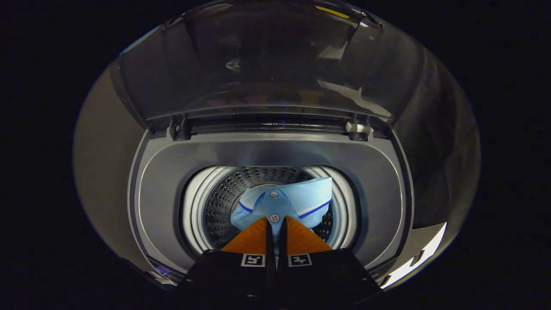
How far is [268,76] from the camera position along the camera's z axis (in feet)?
0.352

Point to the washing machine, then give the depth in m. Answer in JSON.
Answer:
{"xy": [276, 151], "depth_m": 0.171}

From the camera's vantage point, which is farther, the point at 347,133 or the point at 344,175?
the point at 344,175

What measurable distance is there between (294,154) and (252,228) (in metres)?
0.112

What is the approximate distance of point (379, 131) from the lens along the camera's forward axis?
0.558ft

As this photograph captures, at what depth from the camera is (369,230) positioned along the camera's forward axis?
151mm

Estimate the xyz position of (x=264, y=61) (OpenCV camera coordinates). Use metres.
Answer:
(-0.012, -0.097, 0.092)

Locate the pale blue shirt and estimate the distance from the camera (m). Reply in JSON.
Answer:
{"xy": [284, 202], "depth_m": 0.150}

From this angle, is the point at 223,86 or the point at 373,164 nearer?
the point at 223,86

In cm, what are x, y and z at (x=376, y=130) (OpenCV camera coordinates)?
(14.5, -5.1, 16.9)

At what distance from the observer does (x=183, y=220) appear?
0.169 m

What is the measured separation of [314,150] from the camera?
170 millimetres

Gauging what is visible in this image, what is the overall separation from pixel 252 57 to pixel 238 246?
0.564 feet

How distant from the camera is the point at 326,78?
0.108 m

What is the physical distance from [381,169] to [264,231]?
0.569ft

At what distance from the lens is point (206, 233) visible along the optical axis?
180mm

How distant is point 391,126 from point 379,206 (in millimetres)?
137

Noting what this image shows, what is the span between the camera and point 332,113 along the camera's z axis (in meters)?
0.150
